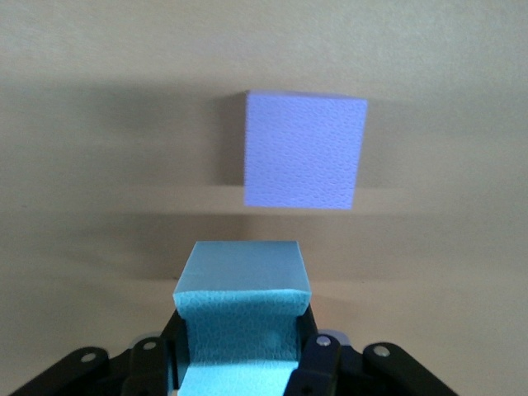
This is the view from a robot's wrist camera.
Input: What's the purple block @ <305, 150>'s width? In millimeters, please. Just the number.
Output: 58
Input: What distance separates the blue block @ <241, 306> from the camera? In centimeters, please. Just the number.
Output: 13.5
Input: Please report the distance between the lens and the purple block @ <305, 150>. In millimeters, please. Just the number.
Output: 161
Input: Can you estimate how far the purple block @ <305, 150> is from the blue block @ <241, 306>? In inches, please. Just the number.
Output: 3.2
